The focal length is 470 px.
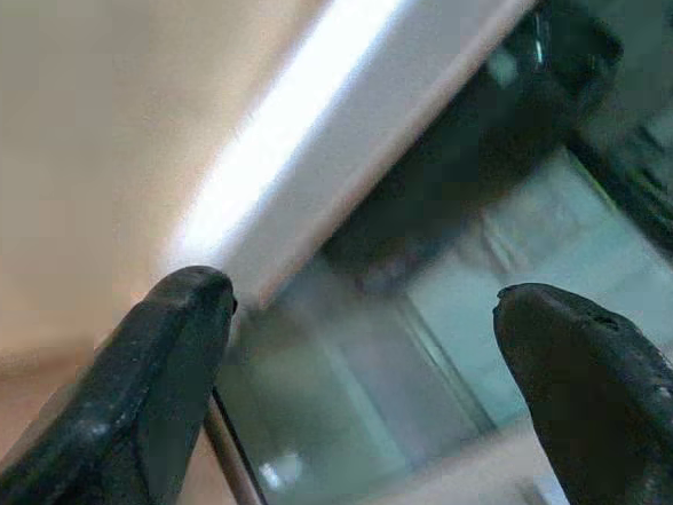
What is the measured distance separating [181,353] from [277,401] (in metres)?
0.842

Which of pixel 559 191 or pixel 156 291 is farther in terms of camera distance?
pixel 559 191

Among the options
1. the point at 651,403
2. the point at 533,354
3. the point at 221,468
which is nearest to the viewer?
the point at 651,403

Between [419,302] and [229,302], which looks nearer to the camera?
[229,302]

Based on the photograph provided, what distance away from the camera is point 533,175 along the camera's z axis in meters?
0.867

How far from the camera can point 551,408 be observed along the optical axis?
8.3 centimetres

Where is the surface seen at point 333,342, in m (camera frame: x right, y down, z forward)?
(-0.006, 0.186, 0.959)

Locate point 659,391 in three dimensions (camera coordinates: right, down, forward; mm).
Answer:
(43, 18, 62)

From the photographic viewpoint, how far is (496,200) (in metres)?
0.878

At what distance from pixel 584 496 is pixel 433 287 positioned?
846mm

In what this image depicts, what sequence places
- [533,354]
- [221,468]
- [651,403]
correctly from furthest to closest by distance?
[221,468]
[533,354]
[651,403]

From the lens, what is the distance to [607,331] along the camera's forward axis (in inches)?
2.85

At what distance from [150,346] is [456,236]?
0.869m

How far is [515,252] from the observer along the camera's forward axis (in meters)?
0.861

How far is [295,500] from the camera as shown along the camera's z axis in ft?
2.665

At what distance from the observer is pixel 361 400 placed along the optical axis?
931 mm

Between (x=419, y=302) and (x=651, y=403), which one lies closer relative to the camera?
(x=651, y=403)

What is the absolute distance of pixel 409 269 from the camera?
3.033 feet

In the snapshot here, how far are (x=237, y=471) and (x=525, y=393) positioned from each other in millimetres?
804

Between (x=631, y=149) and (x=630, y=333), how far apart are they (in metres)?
0.934

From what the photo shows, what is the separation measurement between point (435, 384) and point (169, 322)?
85.3 centimetres

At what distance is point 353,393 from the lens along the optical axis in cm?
93.2

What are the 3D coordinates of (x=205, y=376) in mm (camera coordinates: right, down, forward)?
(-24, 23, 86)
